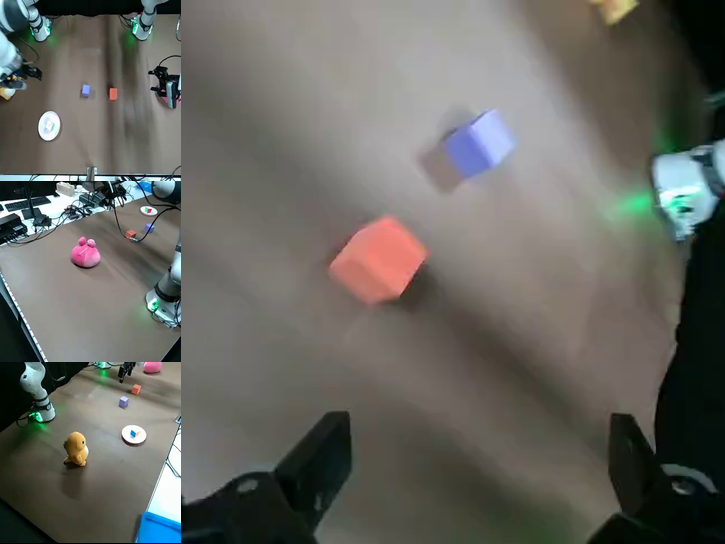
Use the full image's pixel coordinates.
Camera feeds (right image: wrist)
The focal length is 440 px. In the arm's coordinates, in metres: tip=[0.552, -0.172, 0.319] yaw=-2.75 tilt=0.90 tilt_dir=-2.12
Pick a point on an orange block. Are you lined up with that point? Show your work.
Orange block: pixel (377, 258)
Where the gripper would land if lowered vertically: (229, 430)
Gap right in the image ~ 0.085 m
Gap up in the image ~ 0.164 m
Image right, in the arm's axes = (cos(yaw), sin(yaw)) = (cos(-2.75), sin(-2.75)) = (-0.924, -0.382)
Image up, in the arm's axes = (-sin(yaw), cos(yaw)) = (0.382, -0.924)
Move = gap right * image right + gap up * image up = 0.085 * (-0.924, -0.382) + 0.164 * (0.382, -0.924) = (-0.016, -0.184) m
Target = tip + move = (0.552, -0.172) + (-0.016, -0.184) = (0.536, -0.356) m
Length of the move = sqrt((-0.016)**2 + (-0.184)**2) = 0.185 m
Lined up (within 0.02 m)? 0.185 >= 0.02, so no
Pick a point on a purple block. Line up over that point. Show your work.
Purple block: pixel (478, 143)
Where the gripper would land if lowered vertically: (229, 430)
Gap right in the image ~ 0.164 m
Gap up in the image ~ 0.316 m
Image right, in the arm's axes = (cos(yaw), sin(yaw)) = (cos(-2.75), sin(-2.75)) = (-0.924, -0.382)
Image up, in the arm's axes = (-sin(yaw), cos(yaw)) = (0.382, -0.924)
Move = gap right * image right + gap up * image up = 0.164 * (-0.924, -0.382) + 0.316 * (0.382, -0.924) = (-0.031, -0.355) m
Target = tip + move = (0.552, -0.172) + (-0.031, -0.355) = (0.521, -0.527) m
Length of the move = sqrt((-0.031)**2 + (-0.355)**2) = 0.356 m
Lined up before the move (within 0.02 m)? 0.356 >= 0.02, so no
